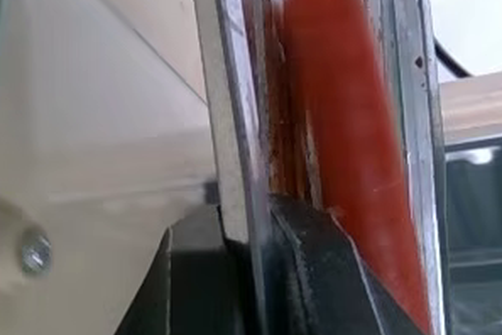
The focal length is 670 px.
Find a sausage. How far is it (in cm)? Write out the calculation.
Pixel: (347, 114)
Opposite edges: (315, 162), (399, 144)
Size in the image = √((399 - 315)² + (162 - 144)²) = 86 px
Physical size ≈ 1.5 cm
Distance from the camera = focal length · physical size / size in the image = 670 · 1.5 / 86 = 11.7 cm
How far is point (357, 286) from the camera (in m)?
0.067
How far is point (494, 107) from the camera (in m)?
0.235
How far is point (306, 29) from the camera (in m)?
0.112
